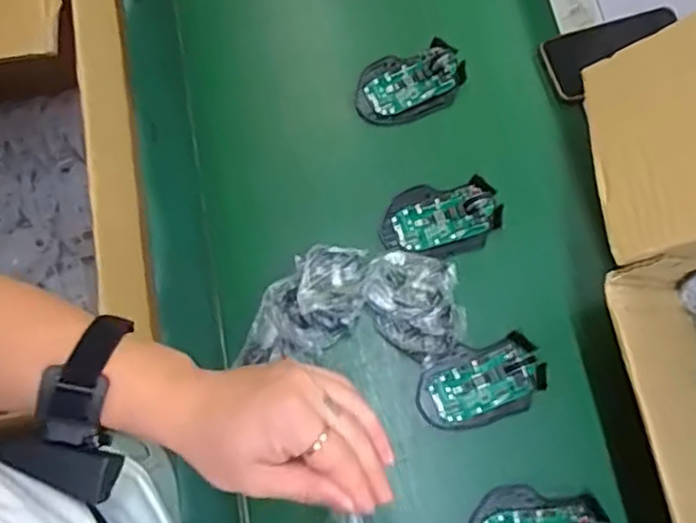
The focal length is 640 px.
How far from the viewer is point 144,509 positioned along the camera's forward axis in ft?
1.550

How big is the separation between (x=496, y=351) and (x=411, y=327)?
0.082m

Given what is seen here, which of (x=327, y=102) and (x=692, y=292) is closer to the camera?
(x=692, y=292)

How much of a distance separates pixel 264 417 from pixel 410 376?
25.6 centimetres

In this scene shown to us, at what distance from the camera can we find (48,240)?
842 millimetres

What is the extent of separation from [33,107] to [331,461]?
0.763m

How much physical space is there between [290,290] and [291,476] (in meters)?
0.235

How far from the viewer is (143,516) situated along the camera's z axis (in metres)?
0.463

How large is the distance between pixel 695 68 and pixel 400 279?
28.4 centimetres

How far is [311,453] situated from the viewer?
368 millimetres

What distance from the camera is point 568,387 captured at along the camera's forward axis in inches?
29.01

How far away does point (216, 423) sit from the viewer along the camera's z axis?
36.3 cm

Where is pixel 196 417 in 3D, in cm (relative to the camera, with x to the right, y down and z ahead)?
(-8.8, 9.0, 37.0)

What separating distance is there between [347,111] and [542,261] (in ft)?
0.961

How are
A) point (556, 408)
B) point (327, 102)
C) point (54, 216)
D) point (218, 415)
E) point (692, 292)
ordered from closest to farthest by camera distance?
point (218, 415) → point (692, 292) → point (327, 102) → point (556, 408) → point (54, 216)

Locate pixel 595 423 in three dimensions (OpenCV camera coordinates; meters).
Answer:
(0.278, 0.182, 0.714)

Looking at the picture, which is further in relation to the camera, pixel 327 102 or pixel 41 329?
pixel 327 102

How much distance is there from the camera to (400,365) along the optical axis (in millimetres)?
592

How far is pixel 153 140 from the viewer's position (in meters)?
0.634

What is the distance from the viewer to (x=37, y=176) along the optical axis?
2.950 ft

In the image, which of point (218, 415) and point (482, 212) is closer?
point (218, 415)

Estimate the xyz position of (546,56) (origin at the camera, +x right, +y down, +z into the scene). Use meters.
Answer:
(0.207, -0.214, 0.666)

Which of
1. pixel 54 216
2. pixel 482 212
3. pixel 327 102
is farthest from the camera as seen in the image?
pixel 54 216
